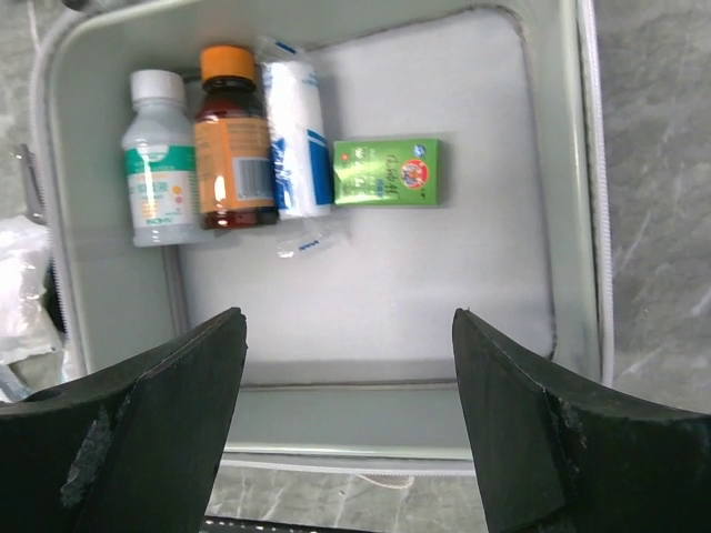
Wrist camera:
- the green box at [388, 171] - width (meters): 0.034
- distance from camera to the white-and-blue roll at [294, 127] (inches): 9.1
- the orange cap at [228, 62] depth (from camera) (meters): 0.235
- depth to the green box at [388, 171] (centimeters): 23.3
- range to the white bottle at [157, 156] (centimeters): 24.1
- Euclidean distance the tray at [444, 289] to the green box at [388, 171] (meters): 0.073
